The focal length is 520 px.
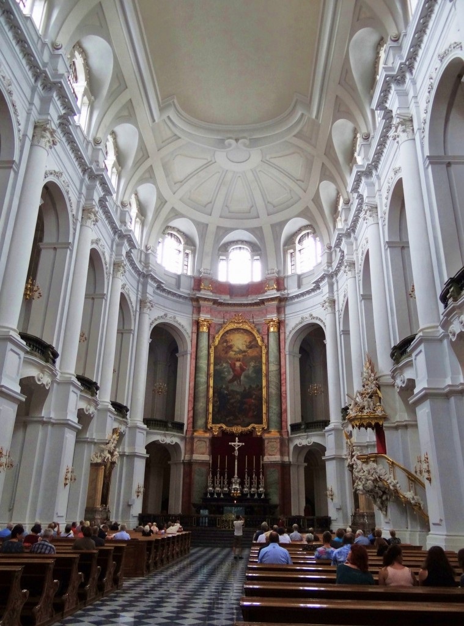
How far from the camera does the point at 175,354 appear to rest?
99.8 feet

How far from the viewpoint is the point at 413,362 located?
12750 millimetres

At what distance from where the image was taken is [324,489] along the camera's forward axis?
28719 millimetres

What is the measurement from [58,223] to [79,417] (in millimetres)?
6717

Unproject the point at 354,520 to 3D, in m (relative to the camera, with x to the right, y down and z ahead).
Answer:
(4.23, 7.15, 17.95)

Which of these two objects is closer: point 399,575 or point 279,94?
point 399,575

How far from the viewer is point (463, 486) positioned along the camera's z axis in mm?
10531

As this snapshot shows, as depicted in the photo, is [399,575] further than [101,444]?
No

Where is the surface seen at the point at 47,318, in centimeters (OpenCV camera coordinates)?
(-563, 16, 1594)

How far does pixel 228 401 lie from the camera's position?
1091 inches

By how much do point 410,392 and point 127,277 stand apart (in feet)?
47.1

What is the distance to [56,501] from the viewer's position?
1448cm

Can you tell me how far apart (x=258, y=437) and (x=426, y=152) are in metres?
17.8

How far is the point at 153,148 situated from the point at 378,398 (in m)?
15.6

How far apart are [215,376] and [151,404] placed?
439 centimetres

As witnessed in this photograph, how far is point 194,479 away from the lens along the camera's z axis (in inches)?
1009

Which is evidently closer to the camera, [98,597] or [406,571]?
[406,571]

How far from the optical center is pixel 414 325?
15398 millimetres

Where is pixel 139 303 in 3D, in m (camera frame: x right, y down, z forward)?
(-4.61, -0.47, 26.05)

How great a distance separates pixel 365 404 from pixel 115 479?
11820 mm

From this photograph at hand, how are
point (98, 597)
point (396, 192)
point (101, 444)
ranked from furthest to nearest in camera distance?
point (101, 444) → point (396, 192) → point (98, 597)

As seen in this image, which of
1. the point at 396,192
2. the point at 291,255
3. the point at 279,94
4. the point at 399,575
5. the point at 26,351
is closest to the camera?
the point at 399,575

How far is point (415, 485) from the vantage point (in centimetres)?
1348
